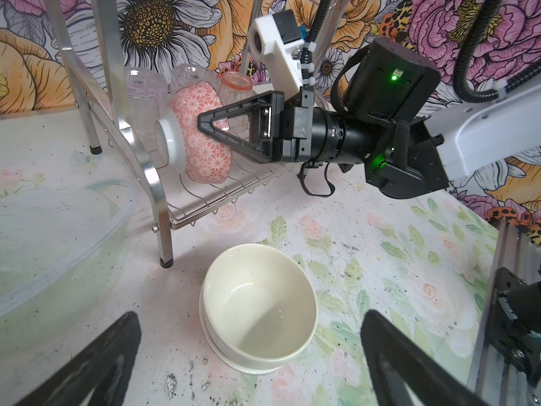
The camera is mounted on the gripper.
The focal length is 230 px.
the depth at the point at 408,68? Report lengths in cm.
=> That's 20.7 centimeters.
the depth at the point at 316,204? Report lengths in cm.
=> That's 45.6 centimeters.
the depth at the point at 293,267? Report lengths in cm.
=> That's 26.4 centimeters.
